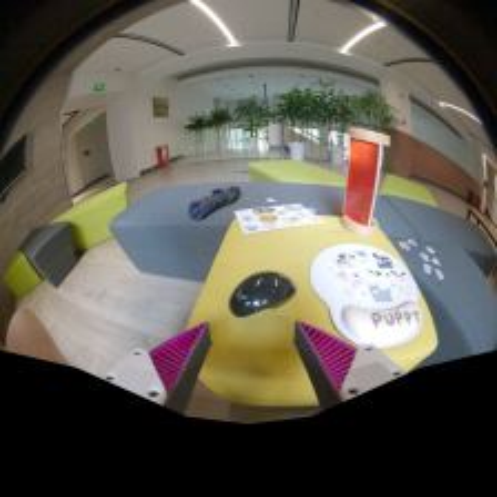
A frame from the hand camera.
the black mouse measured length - 3.6 inches
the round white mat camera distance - 10.8 inches
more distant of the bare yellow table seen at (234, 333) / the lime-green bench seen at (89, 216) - the lime-green bench
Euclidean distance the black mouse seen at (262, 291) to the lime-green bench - 63.0 inches
